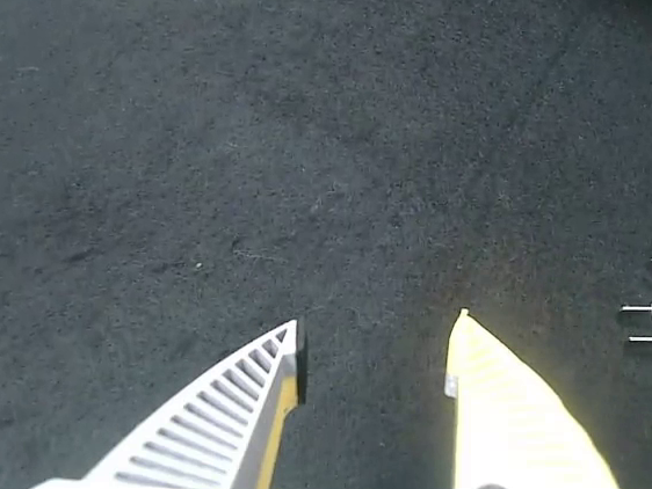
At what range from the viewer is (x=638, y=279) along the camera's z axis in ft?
0.709

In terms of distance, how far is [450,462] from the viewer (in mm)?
181

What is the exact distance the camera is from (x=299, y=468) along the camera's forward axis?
17.7 cm

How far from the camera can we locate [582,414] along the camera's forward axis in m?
0.192

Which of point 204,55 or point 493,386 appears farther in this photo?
point 204,55

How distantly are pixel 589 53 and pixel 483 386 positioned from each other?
23.0cm

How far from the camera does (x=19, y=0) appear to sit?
10.02 inches

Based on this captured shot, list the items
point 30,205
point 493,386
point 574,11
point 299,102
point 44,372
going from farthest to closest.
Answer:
point 574,11, point 299,102, point 30,205, point 44,372, point 493,386

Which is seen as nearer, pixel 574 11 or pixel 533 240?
pixel 533 240

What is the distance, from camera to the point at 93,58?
0.796 feet

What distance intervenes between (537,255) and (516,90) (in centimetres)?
8.7

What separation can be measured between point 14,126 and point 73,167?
0.111 feet

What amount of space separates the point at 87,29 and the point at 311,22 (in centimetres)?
10.6

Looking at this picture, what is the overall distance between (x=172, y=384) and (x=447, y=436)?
0.098 metres

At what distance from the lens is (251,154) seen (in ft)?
0.745

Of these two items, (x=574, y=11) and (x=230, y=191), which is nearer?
(x=230, y=191)

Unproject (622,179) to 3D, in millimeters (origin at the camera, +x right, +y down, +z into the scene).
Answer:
(133, -29, 237)

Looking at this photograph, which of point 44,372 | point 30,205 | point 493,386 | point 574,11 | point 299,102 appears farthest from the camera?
point 574,11

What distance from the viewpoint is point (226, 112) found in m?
0.236

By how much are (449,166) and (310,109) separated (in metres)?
0.068

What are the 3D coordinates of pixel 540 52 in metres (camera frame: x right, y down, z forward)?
(0.108, -0.097, 0.265)

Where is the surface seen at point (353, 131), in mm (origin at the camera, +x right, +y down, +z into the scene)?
(12, -51, 236)

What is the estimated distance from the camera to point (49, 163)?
0.218 meters
